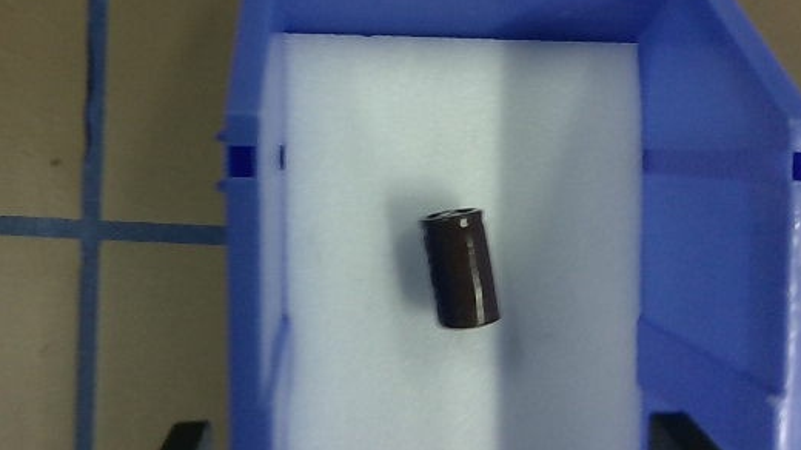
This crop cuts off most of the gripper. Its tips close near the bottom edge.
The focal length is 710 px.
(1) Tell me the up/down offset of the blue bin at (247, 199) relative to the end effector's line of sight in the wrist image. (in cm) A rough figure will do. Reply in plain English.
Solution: 4 centimeters up in the tool frame.
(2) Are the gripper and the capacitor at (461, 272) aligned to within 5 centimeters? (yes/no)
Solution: Yes
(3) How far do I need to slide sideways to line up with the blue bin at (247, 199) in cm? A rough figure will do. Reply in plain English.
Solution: About 6 centimeters left.
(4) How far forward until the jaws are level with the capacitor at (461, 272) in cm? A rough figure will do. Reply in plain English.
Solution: Roughly 17 centimeters ahead of the tips.
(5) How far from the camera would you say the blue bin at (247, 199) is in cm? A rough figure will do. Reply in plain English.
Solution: The depth is 25 centimeters.
